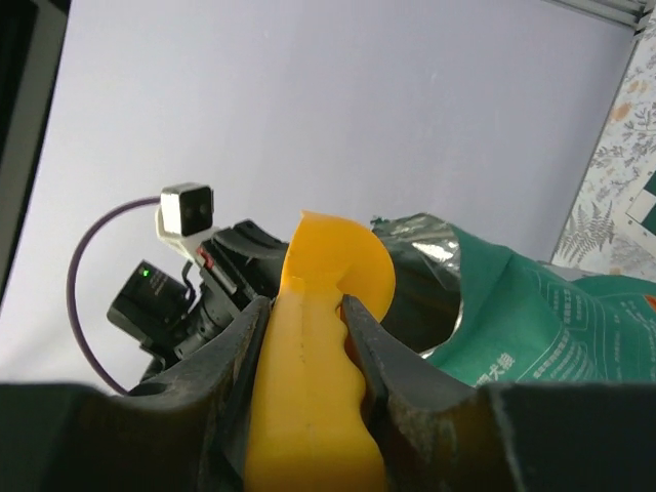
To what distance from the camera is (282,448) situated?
0.226 feet

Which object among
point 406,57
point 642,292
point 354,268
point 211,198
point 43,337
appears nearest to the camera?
point 354,268

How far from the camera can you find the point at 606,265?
618 millimetres

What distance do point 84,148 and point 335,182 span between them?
470 millimetres

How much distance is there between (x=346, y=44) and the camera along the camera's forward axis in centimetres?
78.6

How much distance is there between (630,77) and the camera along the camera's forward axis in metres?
0.701

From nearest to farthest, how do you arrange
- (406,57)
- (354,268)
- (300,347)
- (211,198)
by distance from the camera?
(300,347), (354,268), (211,198), (406,57)

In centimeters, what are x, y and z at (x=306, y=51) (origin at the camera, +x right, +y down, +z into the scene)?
(-3.8, -34.4, 78.6)

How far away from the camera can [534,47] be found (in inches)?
31.19

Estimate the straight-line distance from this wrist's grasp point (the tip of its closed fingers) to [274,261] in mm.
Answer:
215

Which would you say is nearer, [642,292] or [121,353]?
[642,292]

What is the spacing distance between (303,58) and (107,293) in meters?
0.582

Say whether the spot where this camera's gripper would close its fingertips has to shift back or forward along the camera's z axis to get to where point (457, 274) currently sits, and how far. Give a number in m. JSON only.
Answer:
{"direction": "forward", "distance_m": 0.092}

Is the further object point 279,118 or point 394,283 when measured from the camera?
point 279,118

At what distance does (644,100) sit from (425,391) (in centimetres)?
76.4

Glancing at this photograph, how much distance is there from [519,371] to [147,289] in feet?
1.040

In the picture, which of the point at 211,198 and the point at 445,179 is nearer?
the point at 211,198

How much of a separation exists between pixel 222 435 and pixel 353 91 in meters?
0.794

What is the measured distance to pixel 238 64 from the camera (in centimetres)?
78.6

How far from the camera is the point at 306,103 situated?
0.797m

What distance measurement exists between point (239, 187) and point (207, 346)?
741mm

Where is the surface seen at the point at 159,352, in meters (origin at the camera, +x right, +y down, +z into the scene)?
(-0.162, 0.101, 0.415)

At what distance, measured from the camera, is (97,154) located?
80.3 centimetres

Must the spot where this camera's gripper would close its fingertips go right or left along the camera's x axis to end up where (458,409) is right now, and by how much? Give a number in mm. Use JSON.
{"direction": "right", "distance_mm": 20}

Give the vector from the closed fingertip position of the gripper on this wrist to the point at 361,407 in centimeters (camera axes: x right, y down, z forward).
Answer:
(1.4, 1.1, -6.4)

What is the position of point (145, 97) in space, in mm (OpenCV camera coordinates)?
(-333, -270, 791)

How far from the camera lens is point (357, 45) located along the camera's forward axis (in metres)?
0.786
